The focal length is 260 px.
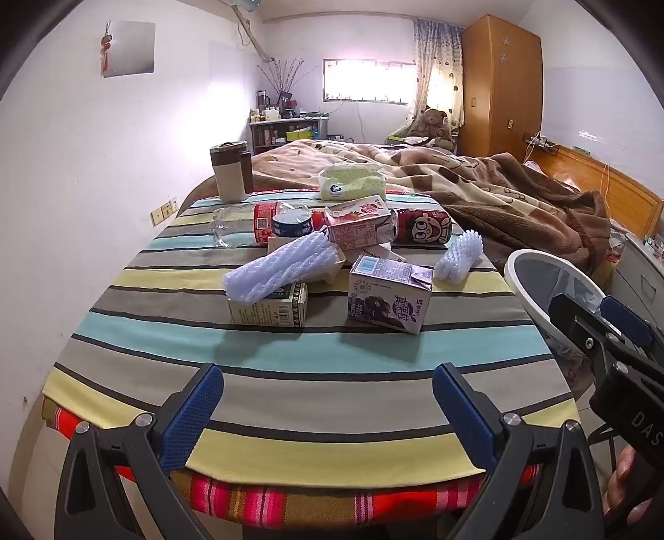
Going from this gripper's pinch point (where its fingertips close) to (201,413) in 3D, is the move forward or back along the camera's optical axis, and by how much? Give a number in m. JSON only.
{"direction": "back", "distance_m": 0.047}

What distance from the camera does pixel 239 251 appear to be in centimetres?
34.0

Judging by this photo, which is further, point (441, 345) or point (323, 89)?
point (323, 89)

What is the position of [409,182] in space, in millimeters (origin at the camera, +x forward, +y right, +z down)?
(745, 258, -352)

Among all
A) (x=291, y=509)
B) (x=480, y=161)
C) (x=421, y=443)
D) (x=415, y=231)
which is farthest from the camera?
(x=480, y=161)

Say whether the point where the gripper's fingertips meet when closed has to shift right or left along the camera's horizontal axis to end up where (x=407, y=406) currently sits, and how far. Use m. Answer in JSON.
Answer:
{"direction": "right", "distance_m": 0.056}

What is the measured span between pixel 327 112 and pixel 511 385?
287.4 cm

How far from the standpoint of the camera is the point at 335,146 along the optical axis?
4.457 feet

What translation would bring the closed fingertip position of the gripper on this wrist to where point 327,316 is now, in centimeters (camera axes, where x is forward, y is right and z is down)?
(11.2, -0.2, -1.1)

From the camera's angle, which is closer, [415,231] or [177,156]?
[415,231]

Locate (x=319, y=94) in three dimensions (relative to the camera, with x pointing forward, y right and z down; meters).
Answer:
(2.109, -0.108, -2.087)

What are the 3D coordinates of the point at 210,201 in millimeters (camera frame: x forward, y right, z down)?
(531, -283, -212)

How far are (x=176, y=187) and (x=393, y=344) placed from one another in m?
1.655

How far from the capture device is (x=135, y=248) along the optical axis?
1059mm

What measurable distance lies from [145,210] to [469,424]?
1546 millimetres

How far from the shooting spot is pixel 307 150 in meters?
1.252

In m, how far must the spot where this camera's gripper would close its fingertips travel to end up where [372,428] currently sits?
0.069

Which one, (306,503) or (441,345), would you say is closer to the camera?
(306,503)

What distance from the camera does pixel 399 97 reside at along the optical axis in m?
2.037

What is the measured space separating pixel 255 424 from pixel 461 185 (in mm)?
894

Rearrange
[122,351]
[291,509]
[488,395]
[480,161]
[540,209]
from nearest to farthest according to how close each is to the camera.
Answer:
1. [291,509]
2. [488,395]
3. [122,351]
4. [540,209]
5. [480,161]

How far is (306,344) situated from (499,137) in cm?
226.4

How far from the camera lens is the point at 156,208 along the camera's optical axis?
1.172 meters

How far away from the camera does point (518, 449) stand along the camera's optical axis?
1.86 inches

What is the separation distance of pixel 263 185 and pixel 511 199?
0.873 metres

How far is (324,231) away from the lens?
0.874 ft

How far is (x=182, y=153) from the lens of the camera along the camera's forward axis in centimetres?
127.1
